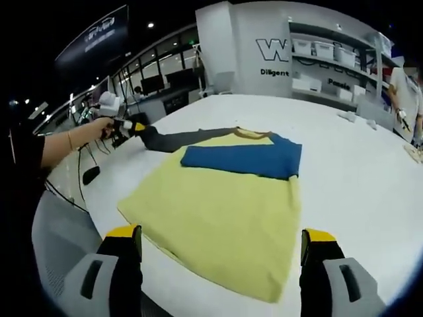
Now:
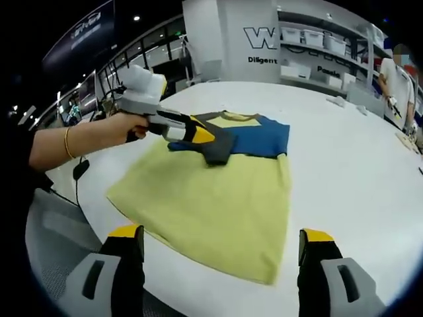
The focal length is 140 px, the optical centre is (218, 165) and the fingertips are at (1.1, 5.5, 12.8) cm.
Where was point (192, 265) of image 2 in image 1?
[199, 280]
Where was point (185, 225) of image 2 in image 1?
[194, 242]
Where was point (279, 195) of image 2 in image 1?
[288, 217]
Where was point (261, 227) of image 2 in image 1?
[268, 248]
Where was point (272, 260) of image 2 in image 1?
[278, 280]
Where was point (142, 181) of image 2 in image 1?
[153, 195]
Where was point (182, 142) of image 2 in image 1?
[195, 159]
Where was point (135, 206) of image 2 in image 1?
[146, 220]
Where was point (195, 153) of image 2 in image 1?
[208, 170]
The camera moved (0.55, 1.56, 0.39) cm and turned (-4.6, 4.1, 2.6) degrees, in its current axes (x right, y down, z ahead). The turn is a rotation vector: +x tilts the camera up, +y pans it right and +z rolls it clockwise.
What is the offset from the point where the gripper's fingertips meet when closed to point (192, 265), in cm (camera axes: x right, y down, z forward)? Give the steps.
Match in image 1: (199, 280)
Lens distortion: too large to triangulate
Depth by eye ≈ 14.8 cm
Right of the camera ≈ -3.4 cm
Down from the camera ≈ 13.3 cm
From the fingertips = (right, down, depth) - fingertips = (-3.4, 13.3, 14.8) - (1.1, 5.5, 12.8) = (-4.5, 7.8, 2.0) cm
Between the fingers? no
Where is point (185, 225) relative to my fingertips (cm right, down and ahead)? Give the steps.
Match in image 1: (194, 242)
Lens distortion: too large to triangulate
Depth by eye ≈ 19.1 cm
Right of the camera ≈ -4.9 cm
Down from the camera ≈ 9.0 cm
From the fingertips = (right, down, depth) - fingertips = (-4.9, 9.0, 19.1) - (1.1, 5.5, 12.8) = (-6.0, 3.5, 6.3) cm
Between the fingers? no
